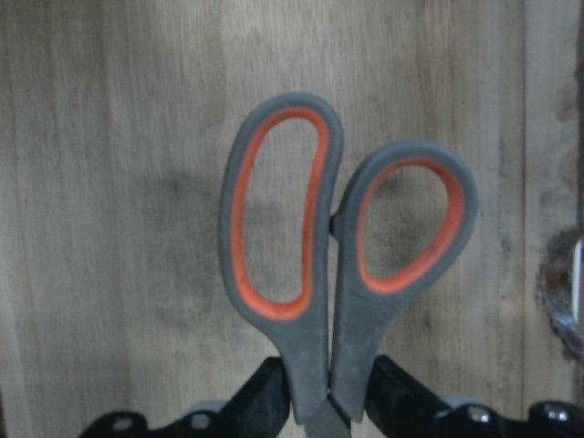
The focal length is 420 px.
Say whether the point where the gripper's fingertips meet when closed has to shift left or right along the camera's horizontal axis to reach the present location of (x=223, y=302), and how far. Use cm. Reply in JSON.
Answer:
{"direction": "left", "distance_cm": 4.5}

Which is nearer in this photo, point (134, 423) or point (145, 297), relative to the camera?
point (134, 423)

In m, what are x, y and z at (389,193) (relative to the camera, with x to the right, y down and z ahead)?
(0.044, -0.012, 0.194)

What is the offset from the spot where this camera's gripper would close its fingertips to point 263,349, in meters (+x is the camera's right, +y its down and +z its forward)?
(-0.026, 0.003, 0.041)

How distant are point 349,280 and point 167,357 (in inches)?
4.51

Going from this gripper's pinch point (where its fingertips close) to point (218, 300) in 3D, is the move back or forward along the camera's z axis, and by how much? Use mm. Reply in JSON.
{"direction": "forward", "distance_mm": 37}

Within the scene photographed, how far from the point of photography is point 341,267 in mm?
130

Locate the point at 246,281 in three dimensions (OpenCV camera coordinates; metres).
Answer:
(-0.015, 0.020, 0.138)

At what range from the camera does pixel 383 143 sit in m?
0.19

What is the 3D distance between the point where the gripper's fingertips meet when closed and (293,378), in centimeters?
3.1

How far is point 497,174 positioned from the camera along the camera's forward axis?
15.9 centimetres

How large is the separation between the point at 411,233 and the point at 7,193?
0.606 feet

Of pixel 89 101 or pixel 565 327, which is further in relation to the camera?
pixel 89 101

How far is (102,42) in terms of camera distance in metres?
0.18

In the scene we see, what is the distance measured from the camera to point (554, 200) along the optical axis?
0.14m

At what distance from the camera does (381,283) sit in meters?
0.13

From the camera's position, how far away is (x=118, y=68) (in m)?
0.18

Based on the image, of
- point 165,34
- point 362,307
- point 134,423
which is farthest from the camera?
point 165,34

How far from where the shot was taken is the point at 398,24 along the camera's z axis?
7.25 inches

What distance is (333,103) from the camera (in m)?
0.19

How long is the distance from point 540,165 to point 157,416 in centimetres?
19.7

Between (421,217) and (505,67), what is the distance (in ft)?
0.23

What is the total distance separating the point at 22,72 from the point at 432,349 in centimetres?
22.5

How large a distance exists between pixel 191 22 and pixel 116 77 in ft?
0.13

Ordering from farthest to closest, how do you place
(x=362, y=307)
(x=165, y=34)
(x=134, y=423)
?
(x=165, y=34) → (x=362, y=307) → (x=134, y=423)

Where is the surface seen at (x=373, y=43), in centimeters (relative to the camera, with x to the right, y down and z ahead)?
(3.5, -7.7, 18.5)

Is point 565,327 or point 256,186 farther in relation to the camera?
point 256,186
